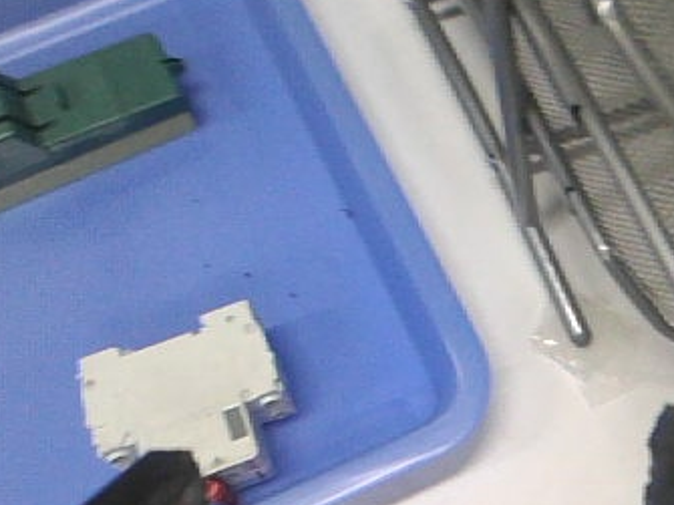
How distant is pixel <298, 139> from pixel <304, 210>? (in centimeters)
About 3.9 centimeters apart.
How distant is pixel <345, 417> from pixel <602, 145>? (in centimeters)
About 16.9 centimeters apart.
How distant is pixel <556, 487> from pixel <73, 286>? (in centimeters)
About 23.5 centimeters apart.
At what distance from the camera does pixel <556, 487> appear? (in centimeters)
Approximately 39.8 centimeters.
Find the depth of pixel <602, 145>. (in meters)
Depth: 0.317 meters.
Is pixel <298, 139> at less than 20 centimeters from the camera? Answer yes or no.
no
